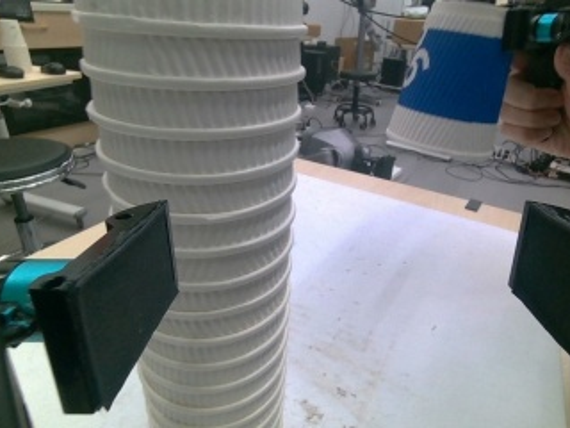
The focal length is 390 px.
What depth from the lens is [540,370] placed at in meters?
0.331

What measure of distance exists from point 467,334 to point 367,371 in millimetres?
116

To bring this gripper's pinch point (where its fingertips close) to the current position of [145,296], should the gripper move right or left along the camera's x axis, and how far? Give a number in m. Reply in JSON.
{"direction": "left", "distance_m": 0.047}

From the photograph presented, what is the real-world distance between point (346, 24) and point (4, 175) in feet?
12.806

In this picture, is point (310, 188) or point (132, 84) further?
point (310, 188)

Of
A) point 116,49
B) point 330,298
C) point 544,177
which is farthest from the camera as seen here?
point 544,177

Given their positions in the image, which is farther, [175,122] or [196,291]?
[196,291]

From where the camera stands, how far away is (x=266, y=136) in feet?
0.436

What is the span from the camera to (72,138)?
259.1 centimetres

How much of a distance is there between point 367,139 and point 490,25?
9.737 feet

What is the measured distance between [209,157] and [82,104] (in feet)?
9.375

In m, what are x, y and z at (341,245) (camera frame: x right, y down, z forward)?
(0.074, 0.041, 0.503)

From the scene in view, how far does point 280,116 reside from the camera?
5.32 inches

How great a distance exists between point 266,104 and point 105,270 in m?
0.077

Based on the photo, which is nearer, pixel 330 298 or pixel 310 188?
pixel 330 298

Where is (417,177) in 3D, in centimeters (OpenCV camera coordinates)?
(84.5, -23.3, 241.0)

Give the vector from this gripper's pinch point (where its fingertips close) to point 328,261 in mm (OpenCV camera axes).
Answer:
(37, 50, 360)

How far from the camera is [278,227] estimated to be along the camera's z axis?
0.157m

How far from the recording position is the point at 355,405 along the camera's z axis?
0.299 meters

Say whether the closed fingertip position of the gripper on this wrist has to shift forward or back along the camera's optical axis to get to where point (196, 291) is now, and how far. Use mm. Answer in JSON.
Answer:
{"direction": "forward", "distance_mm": 37}

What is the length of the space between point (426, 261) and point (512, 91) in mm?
235

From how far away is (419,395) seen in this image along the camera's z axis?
1.011 ft

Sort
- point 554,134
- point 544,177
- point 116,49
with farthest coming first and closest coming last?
1. point 544,177
2. point 554,134
3. point 116,49

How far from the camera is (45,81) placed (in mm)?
1393

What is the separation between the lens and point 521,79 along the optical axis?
300 mm

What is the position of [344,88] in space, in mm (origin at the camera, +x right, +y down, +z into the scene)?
(618, -1295, 3949)

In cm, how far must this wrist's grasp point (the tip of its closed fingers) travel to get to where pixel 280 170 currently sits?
4.5
